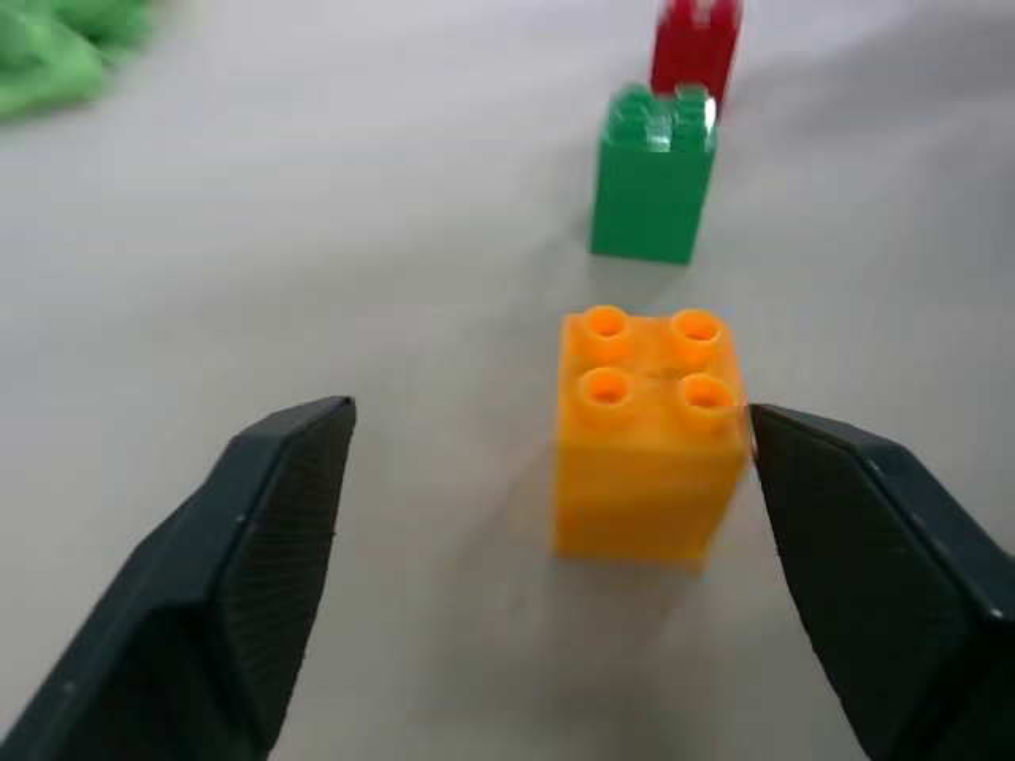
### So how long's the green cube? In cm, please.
4.5 centimetres.

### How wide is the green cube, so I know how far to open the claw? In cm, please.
3.0 centimetres.

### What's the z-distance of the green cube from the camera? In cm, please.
16.9 centimetres.

